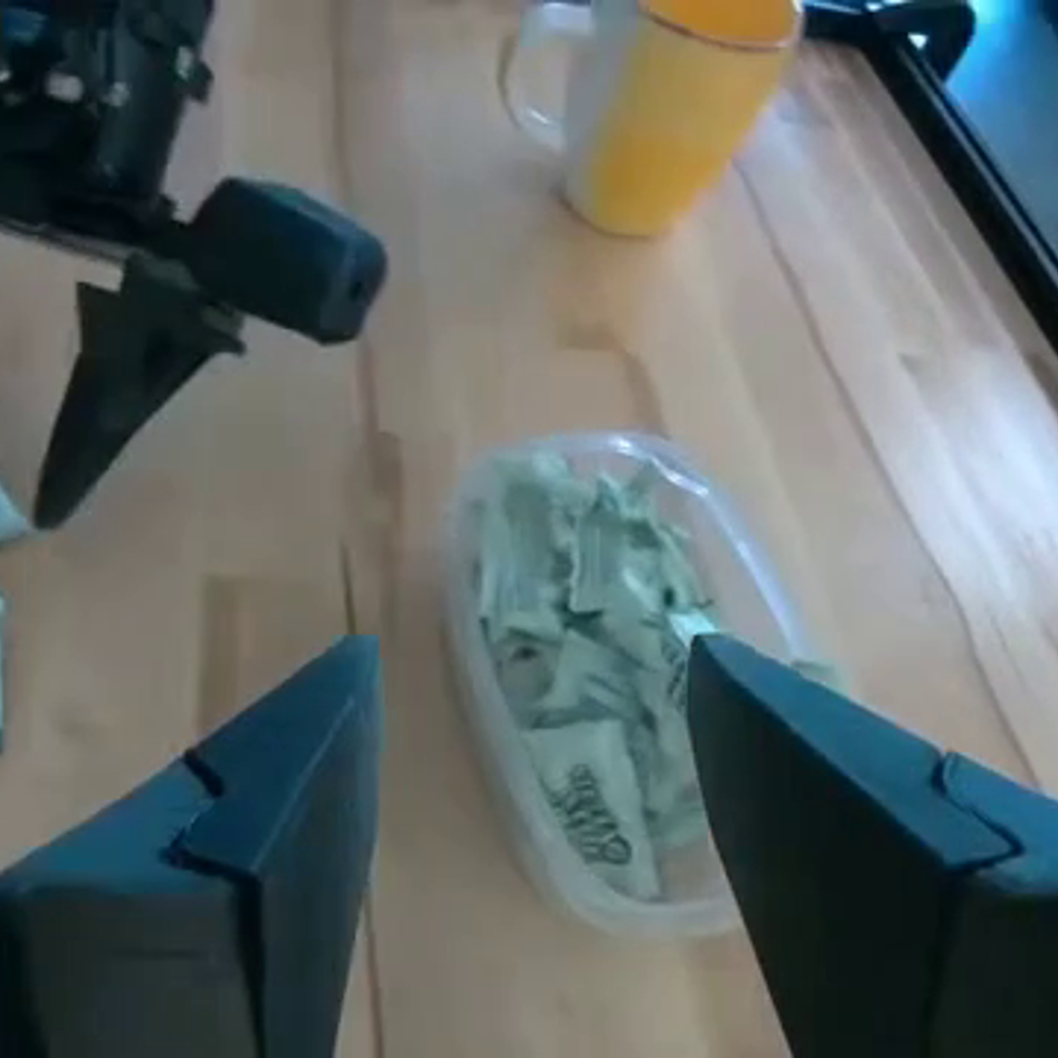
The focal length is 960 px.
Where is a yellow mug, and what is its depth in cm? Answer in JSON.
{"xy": [677, 107], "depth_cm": 37.7}
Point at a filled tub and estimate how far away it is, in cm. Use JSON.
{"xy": [595, 692], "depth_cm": 25.2}
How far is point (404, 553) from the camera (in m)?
0.32
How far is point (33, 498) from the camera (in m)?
0.30
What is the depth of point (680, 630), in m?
0.25
